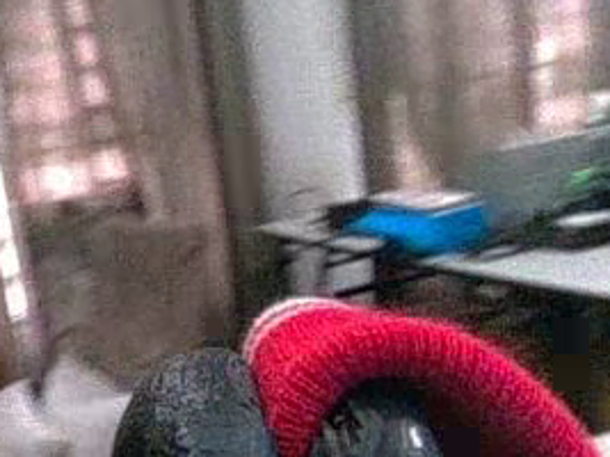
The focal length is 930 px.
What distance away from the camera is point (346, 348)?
81 millimetres

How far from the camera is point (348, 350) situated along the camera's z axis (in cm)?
8.1

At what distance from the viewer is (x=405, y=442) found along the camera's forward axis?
74 millimetres

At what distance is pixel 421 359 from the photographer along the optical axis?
0.269ft

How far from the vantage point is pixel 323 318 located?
85 mm

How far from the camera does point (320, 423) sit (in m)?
0.08
